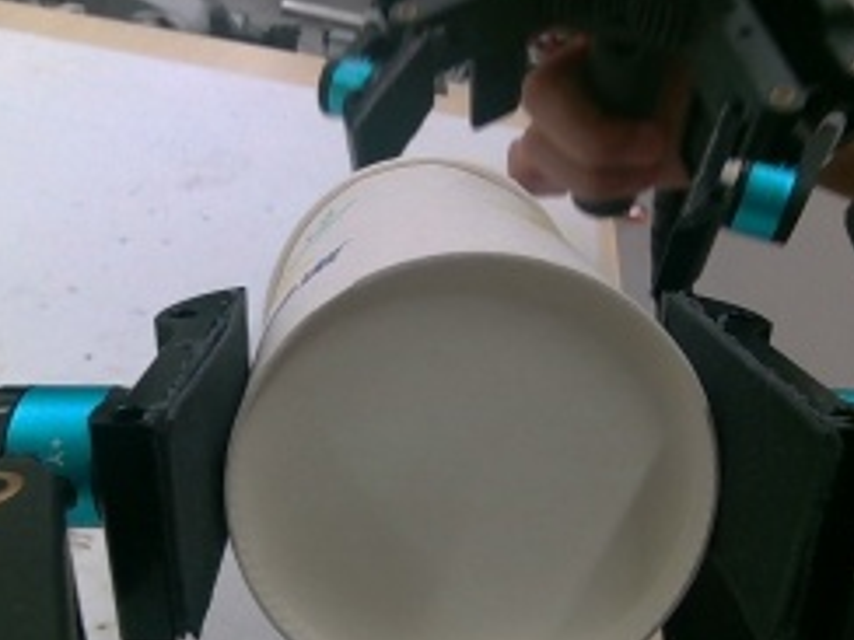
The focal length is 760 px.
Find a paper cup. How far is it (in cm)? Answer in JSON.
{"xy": [470, 473], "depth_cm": 8.6}
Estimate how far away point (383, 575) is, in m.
0.087
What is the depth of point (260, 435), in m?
0.084
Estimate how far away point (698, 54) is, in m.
0.188
